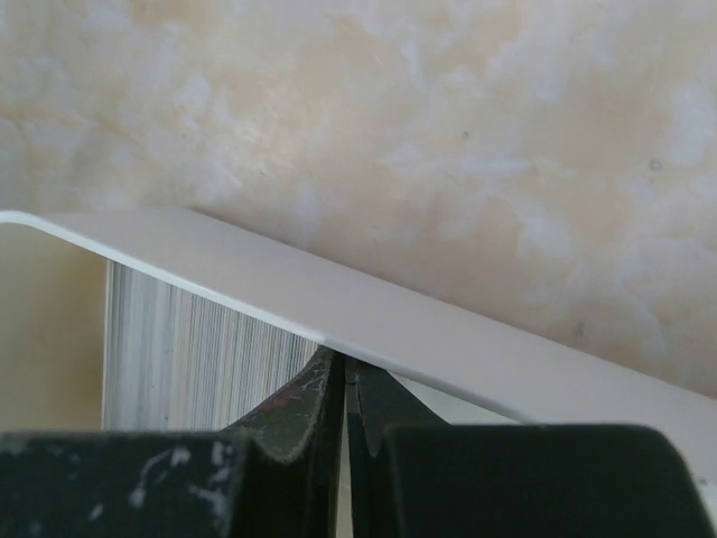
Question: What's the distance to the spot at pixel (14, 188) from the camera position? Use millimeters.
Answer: About 221 mm from the camera.

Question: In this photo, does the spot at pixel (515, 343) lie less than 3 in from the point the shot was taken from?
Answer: nope

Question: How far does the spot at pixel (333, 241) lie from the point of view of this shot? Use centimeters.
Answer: Estimated at 19.1 cm.

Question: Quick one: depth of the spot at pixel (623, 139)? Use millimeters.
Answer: The spot at pixel (623, 139) sits about 162 mm away.

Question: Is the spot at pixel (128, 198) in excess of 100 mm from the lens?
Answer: yep

